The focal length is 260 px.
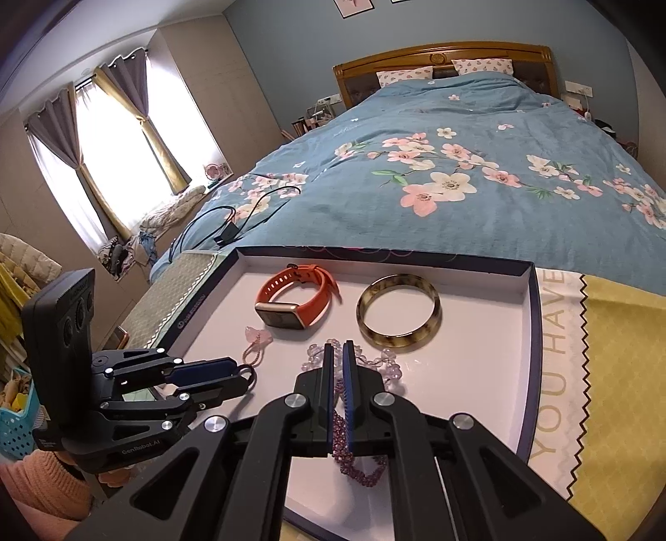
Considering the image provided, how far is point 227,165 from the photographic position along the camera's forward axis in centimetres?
210.1

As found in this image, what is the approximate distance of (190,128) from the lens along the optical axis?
1849mm

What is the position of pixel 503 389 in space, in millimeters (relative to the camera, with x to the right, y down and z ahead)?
(100, 60, 118)

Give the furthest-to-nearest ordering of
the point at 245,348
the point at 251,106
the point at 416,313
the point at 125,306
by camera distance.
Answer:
the point at 251,106 > the point at 125,306 > the point at 245,348 > the point at 416,313

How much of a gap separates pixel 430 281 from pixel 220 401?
17.5cm

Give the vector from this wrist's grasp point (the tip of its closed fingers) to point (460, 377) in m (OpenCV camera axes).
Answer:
(0.075, 0.018, 0.005)

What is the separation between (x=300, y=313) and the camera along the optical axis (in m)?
0.190

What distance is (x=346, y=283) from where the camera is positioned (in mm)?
222

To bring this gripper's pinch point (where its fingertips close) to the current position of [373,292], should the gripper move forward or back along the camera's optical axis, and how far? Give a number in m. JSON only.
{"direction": "forward", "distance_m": 0.070}

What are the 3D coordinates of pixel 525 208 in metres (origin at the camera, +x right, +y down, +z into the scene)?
(0.300, -0.126, 0.305)

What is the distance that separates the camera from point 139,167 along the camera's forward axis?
1658mm

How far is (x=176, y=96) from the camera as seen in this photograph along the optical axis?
1.576 meters

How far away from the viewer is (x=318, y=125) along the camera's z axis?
2.031 metres

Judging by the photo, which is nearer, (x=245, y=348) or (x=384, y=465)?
(x=384, y=465)

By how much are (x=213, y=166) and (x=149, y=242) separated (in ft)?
3.299

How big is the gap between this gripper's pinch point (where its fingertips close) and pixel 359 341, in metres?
0.052

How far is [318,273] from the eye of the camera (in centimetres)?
21.8

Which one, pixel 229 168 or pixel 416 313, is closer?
pixel 416 313

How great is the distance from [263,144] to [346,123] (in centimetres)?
162.8

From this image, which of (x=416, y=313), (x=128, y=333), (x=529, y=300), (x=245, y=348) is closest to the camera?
(x=529, y=300)

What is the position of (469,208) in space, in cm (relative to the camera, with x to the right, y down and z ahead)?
(20.9, -12.2, 34.1)

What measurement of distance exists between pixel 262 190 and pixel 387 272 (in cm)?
79.3

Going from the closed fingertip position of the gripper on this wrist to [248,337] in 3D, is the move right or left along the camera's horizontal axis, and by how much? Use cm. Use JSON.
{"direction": "left", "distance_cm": 7.2}

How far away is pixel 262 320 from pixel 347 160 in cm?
49.5

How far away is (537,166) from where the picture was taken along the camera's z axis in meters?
0.422

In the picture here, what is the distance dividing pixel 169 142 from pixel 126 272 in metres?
1.304

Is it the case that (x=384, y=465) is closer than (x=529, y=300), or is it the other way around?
(x=384, y=465)
